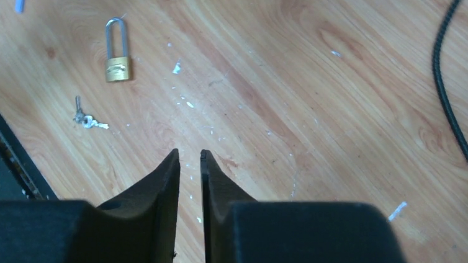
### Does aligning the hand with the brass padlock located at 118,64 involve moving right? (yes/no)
no

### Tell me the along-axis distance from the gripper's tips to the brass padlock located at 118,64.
0.161 m

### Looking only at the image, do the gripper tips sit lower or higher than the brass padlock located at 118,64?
lower

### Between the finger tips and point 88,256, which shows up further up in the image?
the finger tips

